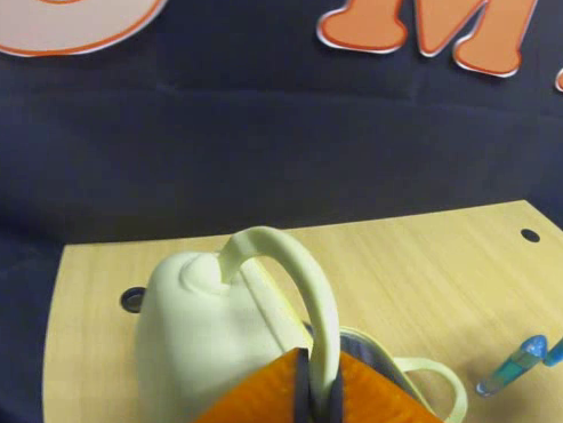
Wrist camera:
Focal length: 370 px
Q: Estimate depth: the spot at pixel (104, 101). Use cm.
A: 27.8
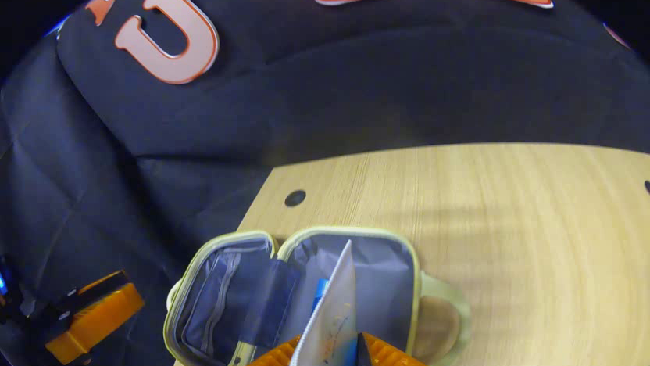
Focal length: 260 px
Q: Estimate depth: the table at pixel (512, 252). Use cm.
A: 29.2
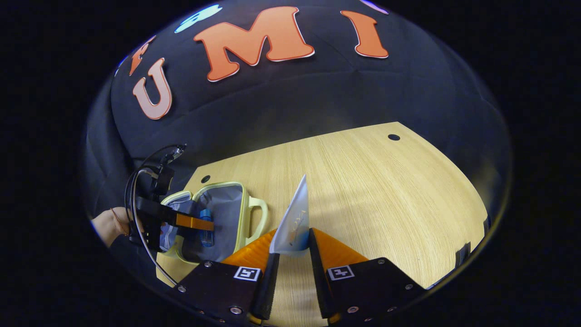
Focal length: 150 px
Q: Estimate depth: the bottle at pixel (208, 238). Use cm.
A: 29.8
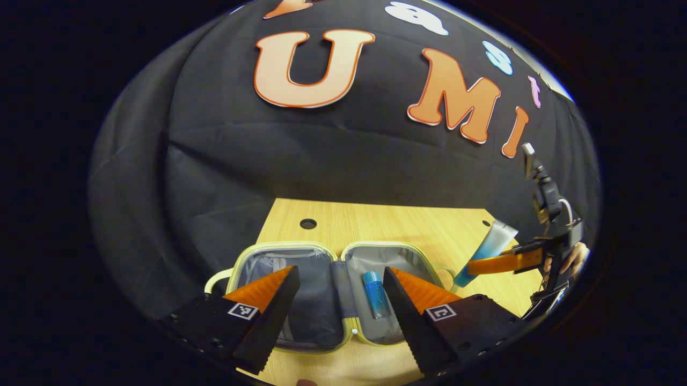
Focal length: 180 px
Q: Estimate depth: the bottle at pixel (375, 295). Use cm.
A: 32.4
